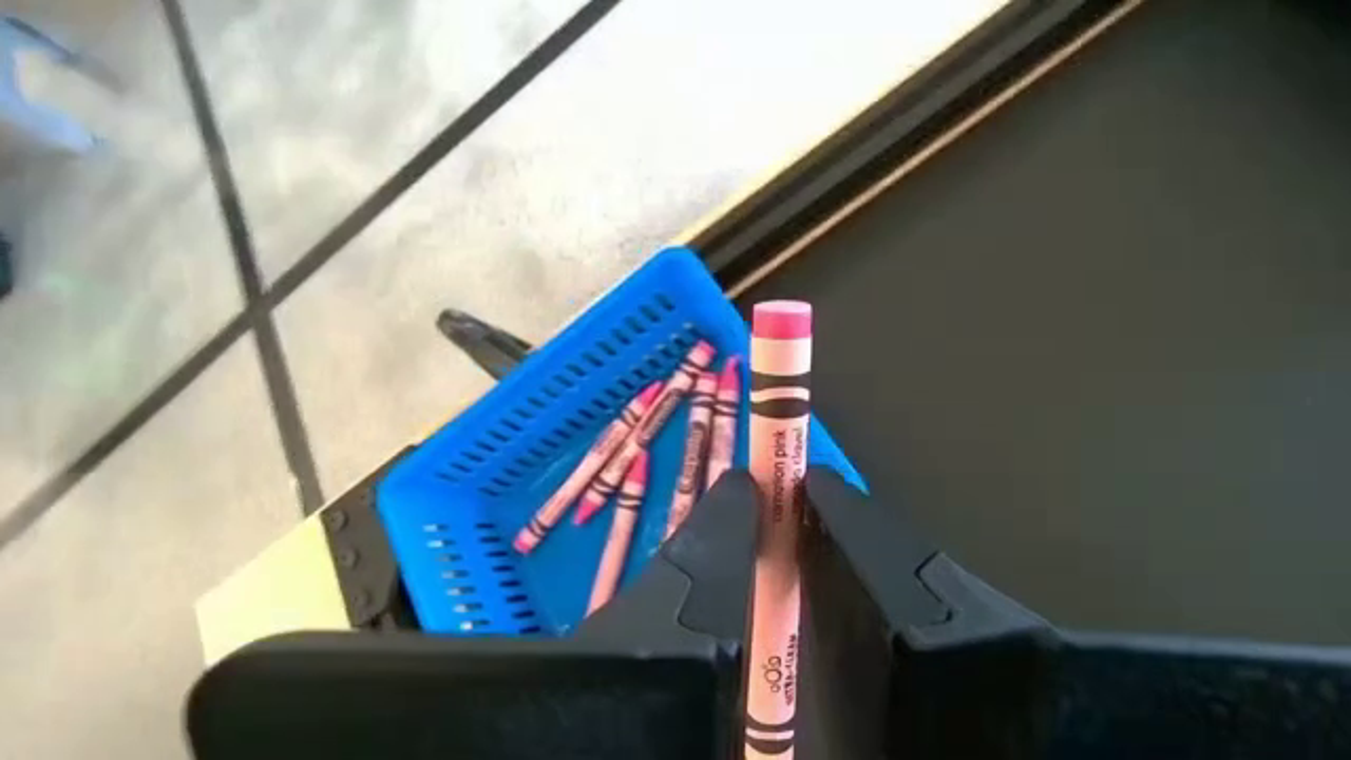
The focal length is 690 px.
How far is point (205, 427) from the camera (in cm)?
162.9
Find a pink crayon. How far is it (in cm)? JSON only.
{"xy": [636, 478], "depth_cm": 27.9}
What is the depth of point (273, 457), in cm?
151.1
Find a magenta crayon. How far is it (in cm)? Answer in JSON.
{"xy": [701, 355], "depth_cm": 27.8}
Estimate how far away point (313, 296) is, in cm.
159.4
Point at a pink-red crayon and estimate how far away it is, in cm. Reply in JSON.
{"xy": [606, 444], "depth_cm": 28.8}
